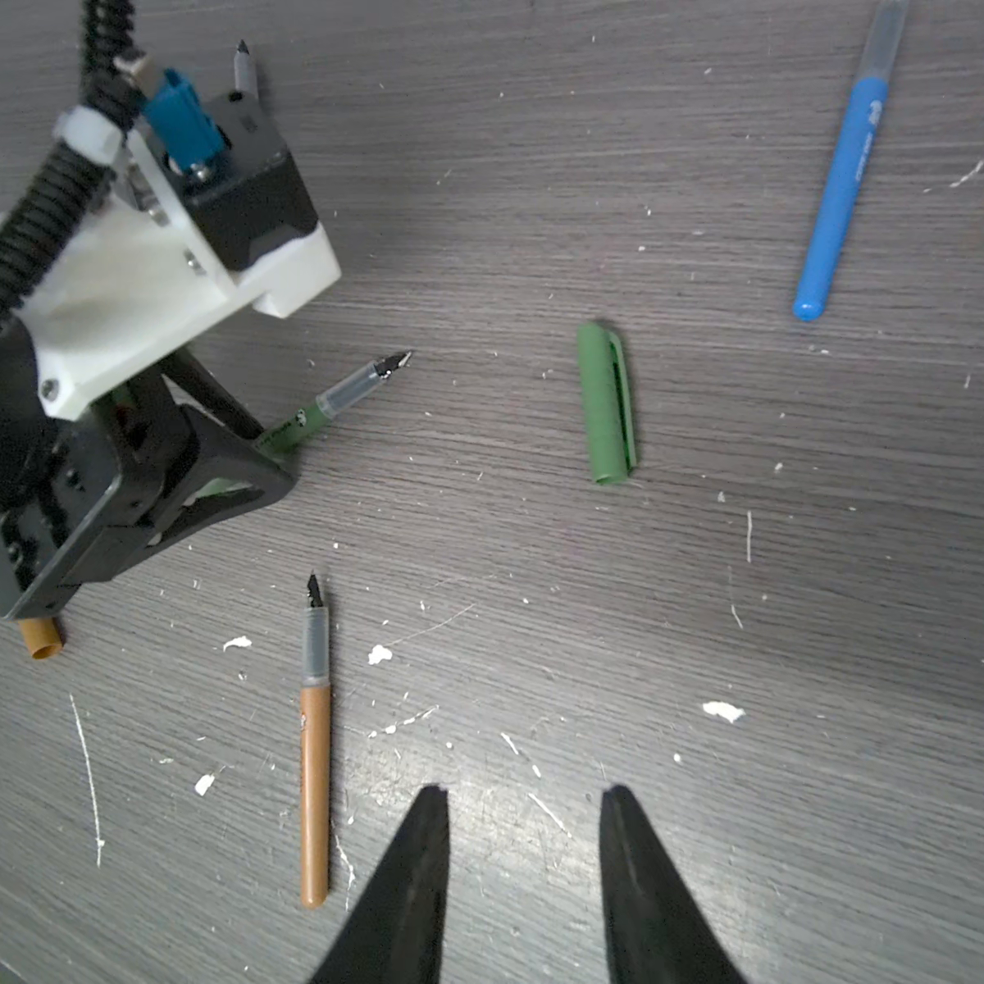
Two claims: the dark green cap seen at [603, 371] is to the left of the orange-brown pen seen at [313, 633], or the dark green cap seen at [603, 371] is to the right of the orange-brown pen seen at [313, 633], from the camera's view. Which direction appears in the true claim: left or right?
right
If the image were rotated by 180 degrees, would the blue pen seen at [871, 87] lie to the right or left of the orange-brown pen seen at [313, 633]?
left
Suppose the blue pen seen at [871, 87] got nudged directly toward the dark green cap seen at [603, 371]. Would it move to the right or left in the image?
left
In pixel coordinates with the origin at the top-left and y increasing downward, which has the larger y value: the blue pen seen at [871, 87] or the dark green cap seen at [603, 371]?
the dark green cap
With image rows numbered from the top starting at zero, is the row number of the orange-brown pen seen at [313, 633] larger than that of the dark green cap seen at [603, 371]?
yes
